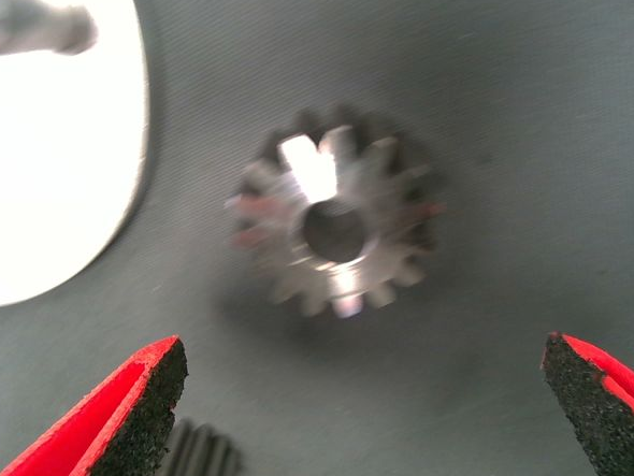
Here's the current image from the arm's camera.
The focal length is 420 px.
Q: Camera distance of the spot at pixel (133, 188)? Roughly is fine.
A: ~10 cm
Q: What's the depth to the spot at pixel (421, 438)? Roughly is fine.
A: ~15 cm
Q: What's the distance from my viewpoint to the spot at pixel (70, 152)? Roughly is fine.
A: ~10 cm
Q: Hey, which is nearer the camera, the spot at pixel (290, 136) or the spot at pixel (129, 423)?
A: The spot at pixel (129, 423)
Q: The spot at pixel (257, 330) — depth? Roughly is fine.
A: ~13 cm
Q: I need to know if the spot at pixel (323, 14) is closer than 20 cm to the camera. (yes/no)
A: Yes
